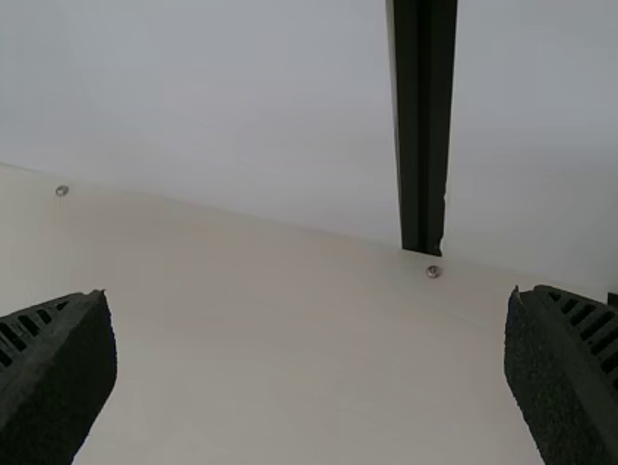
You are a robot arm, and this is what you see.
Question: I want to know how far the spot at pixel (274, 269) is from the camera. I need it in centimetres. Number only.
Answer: 58.0

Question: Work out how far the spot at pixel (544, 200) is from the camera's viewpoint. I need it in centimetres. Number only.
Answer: 44.2

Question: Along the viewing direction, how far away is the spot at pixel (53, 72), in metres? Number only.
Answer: 0.544

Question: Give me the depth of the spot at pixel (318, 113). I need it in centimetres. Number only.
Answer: 45.9

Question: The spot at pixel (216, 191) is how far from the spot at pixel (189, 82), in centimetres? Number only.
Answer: 14.9

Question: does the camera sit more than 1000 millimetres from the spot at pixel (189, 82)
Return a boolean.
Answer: false

